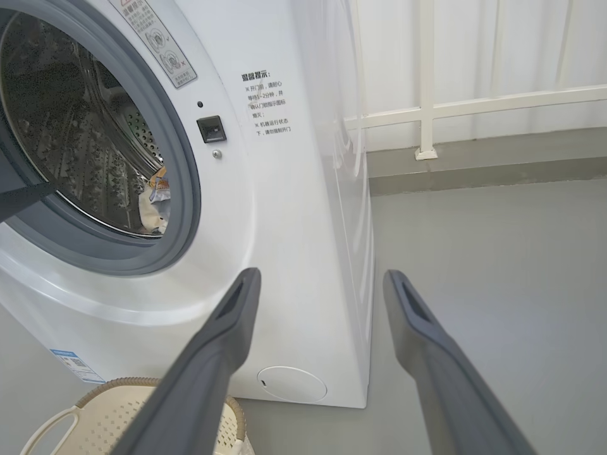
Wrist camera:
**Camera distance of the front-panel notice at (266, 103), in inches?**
9.2 inches

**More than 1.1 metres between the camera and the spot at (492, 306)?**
no

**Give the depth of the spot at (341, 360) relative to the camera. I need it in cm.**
38.9 centimetres

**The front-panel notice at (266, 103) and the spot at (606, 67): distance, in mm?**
1140 millimetres

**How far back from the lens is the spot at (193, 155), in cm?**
29.3 centimetres

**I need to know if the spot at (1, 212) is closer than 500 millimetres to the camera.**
yes

